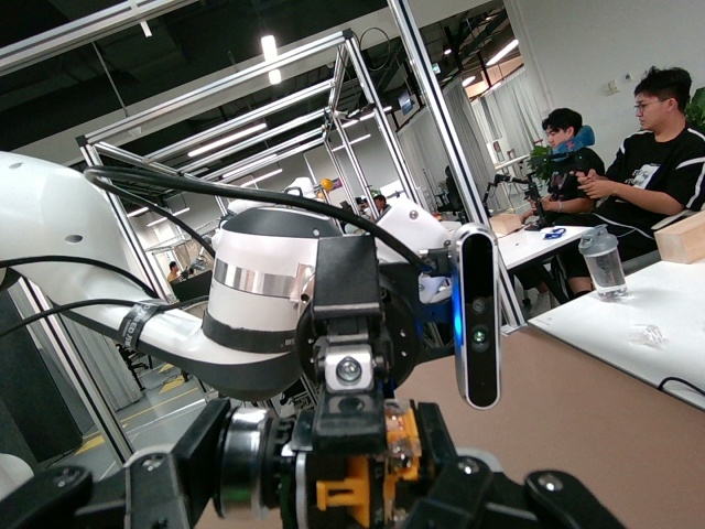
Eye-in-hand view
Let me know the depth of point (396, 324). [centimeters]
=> 25.5 centimeters
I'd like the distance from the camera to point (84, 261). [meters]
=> 0.389 meters
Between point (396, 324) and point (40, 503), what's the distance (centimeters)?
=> 18.7 centimeters
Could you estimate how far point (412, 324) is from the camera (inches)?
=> 10.0 inches
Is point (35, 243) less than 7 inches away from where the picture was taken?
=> no
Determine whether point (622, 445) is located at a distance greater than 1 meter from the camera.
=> no
